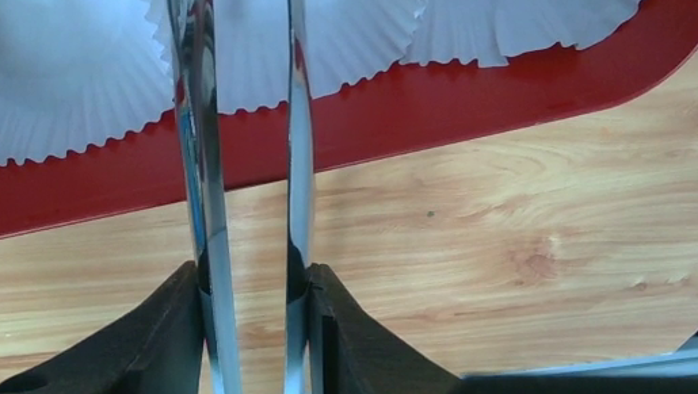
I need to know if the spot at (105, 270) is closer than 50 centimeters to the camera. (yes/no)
Yes
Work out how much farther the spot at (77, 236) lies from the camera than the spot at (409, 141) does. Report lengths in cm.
~6.8 centimeters
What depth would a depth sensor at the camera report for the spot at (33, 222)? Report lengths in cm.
~12.4 centimeters
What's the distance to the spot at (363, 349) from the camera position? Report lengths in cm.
~8.8 centimeters
